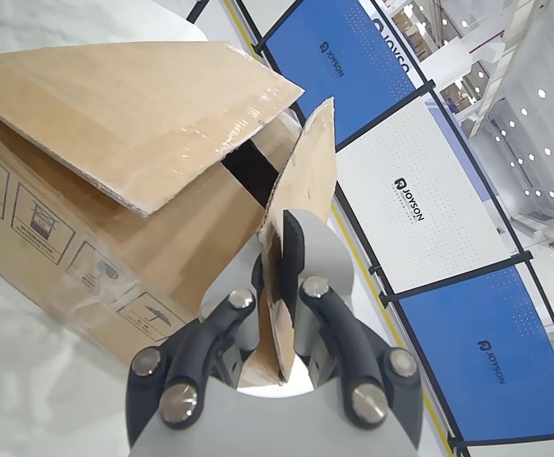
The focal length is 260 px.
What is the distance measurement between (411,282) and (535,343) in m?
1.009

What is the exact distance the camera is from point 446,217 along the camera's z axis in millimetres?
2080

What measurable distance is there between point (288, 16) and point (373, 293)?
281.3cm

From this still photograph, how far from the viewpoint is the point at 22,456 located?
17.7 cm

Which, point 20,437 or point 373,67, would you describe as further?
point 373,67

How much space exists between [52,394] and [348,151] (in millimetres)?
2491

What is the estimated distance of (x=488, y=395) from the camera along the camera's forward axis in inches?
82.41

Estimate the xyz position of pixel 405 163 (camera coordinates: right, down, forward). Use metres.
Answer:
(1.094, -0.529, 2.163)

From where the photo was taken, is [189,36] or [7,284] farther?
[189,36]

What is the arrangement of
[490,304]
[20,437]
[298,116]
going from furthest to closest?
[298,116] > [490,304] > [20,437]

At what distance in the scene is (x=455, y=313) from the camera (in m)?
2.164

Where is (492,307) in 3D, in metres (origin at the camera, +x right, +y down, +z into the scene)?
(1.746, 0.666, 2.005)

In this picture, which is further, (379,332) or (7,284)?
(379,332)

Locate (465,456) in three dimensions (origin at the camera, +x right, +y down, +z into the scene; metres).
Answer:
(1.729, 2.112, 2.216)

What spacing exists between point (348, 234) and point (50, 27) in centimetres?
228.7

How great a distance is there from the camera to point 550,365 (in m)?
1.828

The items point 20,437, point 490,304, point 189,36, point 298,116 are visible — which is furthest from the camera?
point 298,116

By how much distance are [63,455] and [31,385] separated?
0.060 m

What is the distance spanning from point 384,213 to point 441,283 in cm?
76.6

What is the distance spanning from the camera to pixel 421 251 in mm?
2231

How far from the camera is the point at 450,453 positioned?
2.130m

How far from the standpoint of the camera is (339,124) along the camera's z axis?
2397 mm

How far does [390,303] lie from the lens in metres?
2.442
